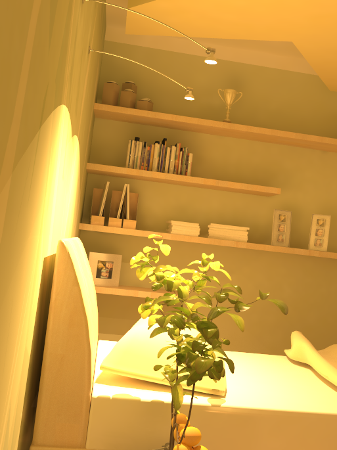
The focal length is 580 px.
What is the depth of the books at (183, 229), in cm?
407.5
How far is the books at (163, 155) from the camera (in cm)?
405.7
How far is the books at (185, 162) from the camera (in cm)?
408.0
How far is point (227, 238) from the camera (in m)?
4.107
